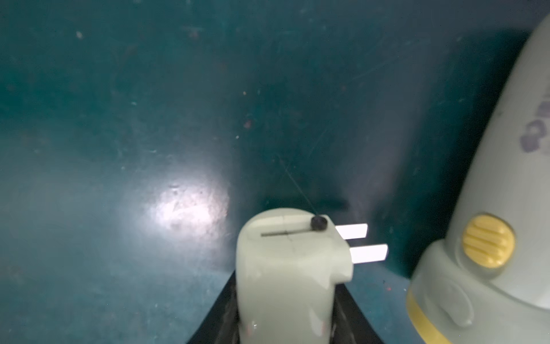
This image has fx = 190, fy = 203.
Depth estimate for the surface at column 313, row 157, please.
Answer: approx. 8.2 cm
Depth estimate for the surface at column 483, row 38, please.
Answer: approx. 7.2 cm
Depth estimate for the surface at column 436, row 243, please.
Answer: approx. 9.4 cm
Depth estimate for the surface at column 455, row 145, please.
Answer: approx. 8.4 cm
